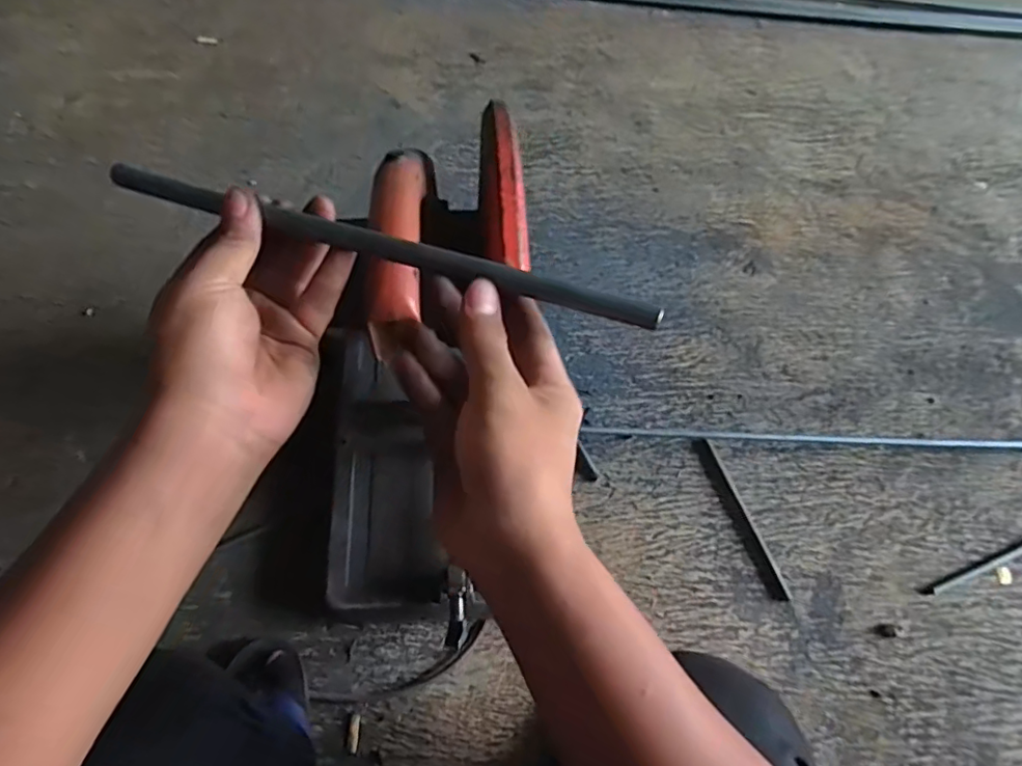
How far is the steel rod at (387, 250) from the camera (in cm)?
28.2
